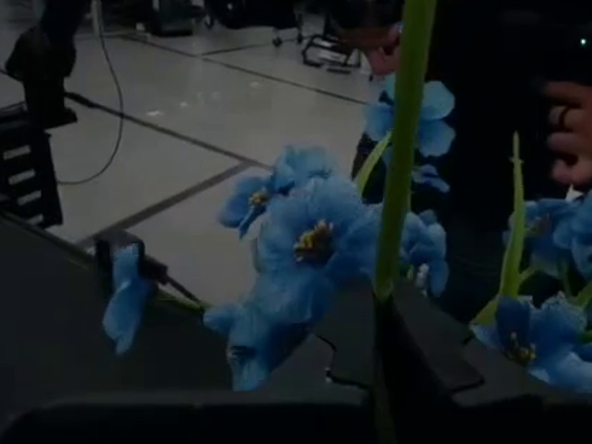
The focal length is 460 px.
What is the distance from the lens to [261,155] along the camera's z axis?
9.544 ft

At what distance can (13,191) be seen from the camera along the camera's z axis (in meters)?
0.84

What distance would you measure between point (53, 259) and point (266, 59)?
4849mm

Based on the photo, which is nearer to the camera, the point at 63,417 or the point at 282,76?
the point at 63,417

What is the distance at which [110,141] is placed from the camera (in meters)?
2.89

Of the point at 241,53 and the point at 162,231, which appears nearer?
the point at 162,231

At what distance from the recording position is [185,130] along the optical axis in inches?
123.12

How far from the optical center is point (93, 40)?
4862mm

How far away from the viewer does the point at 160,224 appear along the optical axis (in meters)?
2.16

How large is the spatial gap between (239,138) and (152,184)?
2.633 ft

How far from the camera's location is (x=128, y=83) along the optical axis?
12.588 feet

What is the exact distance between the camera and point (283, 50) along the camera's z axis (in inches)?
209.49

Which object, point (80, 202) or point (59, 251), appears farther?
point (80, 202)

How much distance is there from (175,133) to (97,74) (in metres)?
1.38

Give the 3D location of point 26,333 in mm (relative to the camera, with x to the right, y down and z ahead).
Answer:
(-251, 105, 456)

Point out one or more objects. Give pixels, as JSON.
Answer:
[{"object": "blue blossoms", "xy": [309, 244]}, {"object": "thin green stem", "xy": [403, 130]}]

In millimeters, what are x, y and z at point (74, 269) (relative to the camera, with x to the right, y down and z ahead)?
(-246, 53, 539)

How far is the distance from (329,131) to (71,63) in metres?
2.62
